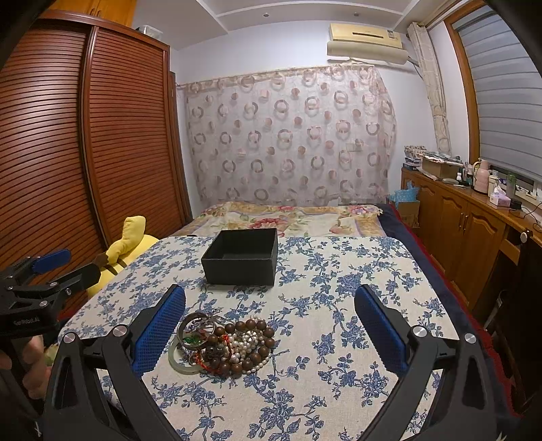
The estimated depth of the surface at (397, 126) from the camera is 1.7 meters.
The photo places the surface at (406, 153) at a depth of 1.8 meters.
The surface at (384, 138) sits 1.8 meters from the camera.
